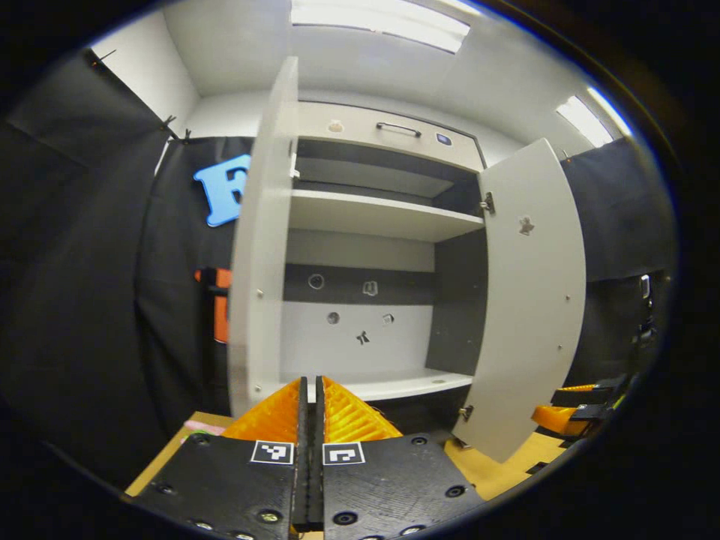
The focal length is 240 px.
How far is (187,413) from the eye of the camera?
23.86 inches

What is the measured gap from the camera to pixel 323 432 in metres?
0.074

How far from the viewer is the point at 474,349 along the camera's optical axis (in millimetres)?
531

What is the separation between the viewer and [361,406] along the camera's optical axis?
9.9 centimetres

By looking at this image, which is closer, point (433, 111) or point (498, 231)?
point (498, 231)

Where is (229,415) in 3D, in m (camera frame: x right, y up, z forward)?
(-0.485, -0.659, 0.676)

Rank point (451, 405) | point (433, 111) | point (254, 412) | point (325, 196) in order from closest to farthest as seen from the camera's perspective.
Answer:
1. point (254, 412)
2. point (325, 196)
3. point (451, 405)
4. point (433, 111)

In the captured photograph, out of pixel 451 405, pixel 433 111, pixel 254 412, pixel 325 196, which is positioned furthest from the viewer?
pixel 433 111

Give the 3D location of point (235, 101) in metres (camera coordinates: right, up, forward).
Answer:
(-0.756, 1.300, 1.058)

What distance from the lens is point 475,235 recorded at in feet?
1.858

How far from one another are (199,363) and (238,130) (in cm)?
132.2

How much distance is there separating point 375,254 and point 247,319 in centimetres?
58.5

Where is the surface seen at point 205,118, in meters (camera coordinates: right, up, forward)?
(-0.894, 1.084, 0.961)

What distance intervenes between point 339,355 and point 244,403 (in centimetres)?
57.0

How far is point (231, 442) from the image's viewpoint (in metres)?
0.054

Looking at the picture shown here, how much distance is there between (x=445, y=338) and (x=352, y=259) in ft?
1.264

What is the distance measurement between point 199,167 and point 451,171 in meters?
0.931

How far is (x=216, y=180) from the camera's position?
2.505ft

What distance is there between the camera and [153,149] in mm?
543

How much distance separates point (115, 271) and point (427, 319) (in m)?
1.027

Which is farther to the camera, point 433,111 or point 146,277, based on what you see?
point 433,111

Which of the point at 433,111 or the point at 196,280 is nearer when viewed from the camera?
the point at 196,280

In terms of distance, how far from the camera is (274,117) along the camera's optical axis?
0.151 m
